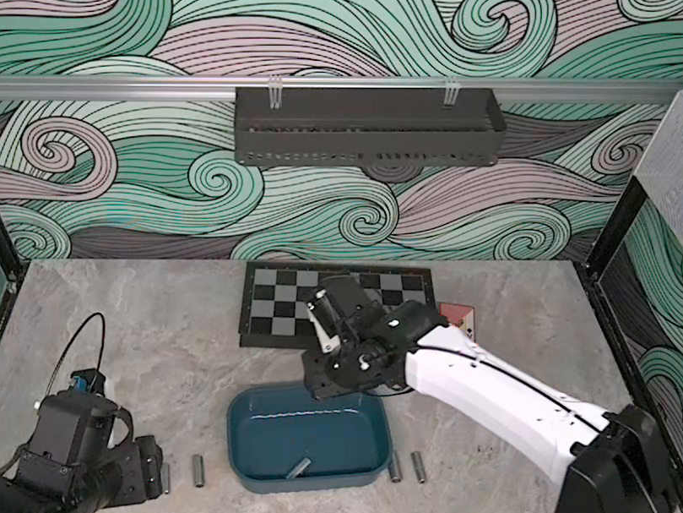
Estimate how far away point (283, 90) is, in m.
0.947
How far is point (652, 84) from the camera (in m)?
0.971
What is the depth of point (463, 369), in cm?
57.1
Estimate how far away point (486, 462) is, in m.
0.962
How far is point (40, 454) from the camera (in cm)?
53.0
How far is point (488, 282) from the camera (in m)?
1.211
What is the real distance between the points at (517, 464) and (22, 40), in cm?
100.4
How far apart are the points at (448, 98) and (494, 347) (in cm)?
44.6
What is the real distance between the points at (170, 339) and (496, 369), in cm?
68.3
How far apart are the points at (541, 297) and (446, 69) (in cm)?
48.6
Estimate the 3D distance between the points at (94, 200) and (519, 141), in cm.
77.1
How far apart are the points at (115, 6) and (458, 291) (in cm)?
77.4
